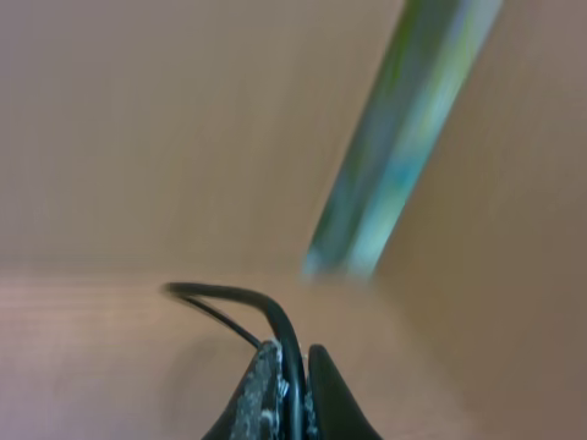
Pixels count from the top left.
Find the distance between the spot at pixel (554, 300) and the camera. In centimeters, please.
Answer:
about 21.8 cm
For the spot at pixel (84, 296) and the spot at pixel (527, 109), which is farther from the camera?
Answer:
the spot at pixel (84, 296)
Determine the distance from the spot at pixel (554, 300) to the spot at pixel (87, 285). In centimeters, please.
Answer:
about 30.9 cm
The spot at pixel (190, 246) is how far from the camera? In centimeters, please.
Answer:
about 30.8 cm
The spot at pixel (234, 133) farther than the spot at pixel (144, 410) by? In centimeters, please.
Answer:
about 3.8 cm
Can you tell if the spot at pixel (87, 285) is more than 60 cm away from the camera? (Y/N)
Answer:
N
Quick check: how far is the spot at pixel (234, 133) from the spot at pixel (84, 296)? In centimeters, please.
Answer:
about 16.1 cm
